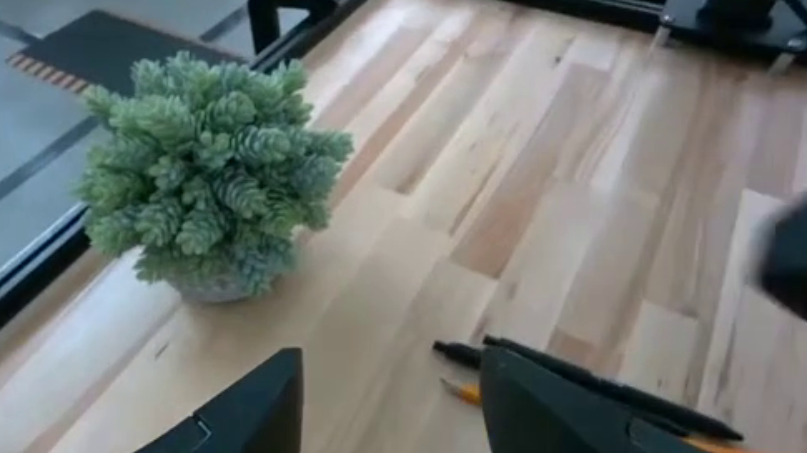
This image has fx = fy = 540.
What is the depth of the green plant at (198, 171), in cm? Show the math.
Physical size ≈ 13.4 cm
Edge pixels: (88, 163), (332, 181)
Apparent size = √((332 − 88)² + (181 − 163)²) = 245 px
Depth = focal length × physical size ÷ apparent size = 540 × 13.4 ÷ 245 = 29.5 cm
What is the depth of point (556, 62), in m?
0.522
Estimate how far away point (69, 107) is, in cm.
200.1
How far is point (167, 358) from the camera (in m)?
0.337
